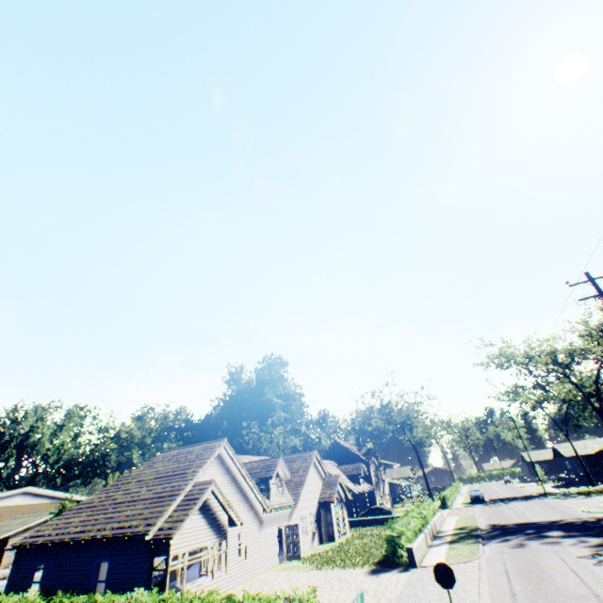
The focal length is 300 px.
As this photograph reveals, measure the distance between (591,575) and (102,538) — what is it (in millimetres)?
22213

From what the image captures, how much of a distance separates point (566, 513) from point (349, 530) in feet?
65.5

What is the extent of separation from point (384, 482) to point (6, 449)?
73.3 metres

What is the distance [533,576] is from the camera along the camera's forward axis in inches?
529

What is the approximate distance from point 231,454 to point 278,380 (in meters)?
59.1

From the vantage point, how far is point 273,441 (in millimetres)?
72750

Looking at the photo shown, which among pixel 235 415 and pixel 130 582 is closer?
pixel 130 582

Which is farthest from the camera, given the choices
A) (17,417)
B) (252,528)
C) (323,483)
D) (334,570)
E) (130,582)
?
(17,417)

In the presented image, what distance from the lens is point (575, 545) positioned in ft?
57.1

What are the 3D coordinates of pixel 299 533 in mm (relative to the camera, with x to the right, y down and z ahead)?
(-182, 17994, 23359)

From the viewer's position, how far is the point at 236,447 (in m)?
66.9

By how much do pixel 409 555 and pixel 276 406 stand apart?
181 feet

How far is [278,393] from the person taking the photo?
259ft

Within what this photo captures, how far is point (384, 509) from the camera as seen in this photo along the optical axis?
126 feet

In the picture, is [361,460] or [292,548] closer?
[292,548]

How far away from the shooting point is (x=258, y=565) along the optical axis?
19.9 m

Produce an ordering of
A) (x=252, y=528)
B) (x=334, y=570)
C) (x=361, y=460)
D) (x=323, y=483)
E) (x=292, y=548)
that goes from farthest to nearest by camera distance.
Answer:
(x=361, y=460) → (x=323, y=483) → (x=292, y=548) → (x=252, y=528) → (x=334, y=570)

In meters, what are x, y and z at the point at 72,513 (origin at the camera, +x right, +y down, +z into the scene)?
(-13.92, 12.84, 18.30)

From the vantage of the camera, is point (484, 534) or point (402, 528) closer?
point (402, 528)

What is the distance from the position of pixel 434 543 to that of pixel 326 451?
31995mm

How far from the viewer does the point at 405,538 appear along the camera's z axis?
61.1ft

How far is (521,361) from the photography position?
34594mm

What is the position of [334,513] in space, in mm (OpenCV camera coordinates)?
(3184, 20810, 29531)
